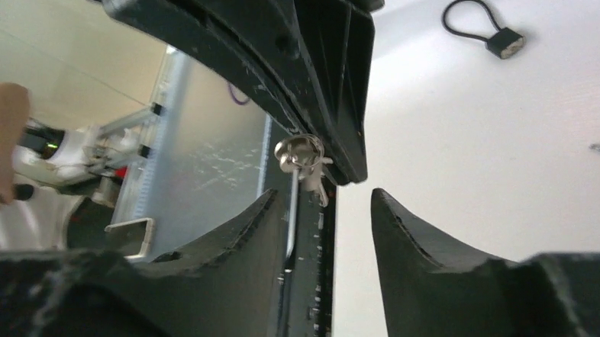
If the small silver key @ (311, 177) and the black padlock @ (503, 43) were packed into a tray keeping their left-to-right order from the photo, which end would the small silver key @ (311, 177) go in, right or left? left
To decrease the gap between the black padlock @ (503, 43) and the small silver key @ (311, 177) by moving only the black padlock @ (503, 43), do I sweep it left or right in the image? left
In a camera coordinate system whose z axis points into the scene, would the black padlock @ (503, 43) sit at a higher z than the small silver key @ (311, 177)? yes
If the photo is revealed on screen with an upward wipe, which of the small silver key @ (311, 177) or the black padlock @ (503, 43) shows up first? the small silver key
Would the black padlock @ (503, 43) need a longer hook than the small silver key @ (311, 177) to pull it in to the camera? yes
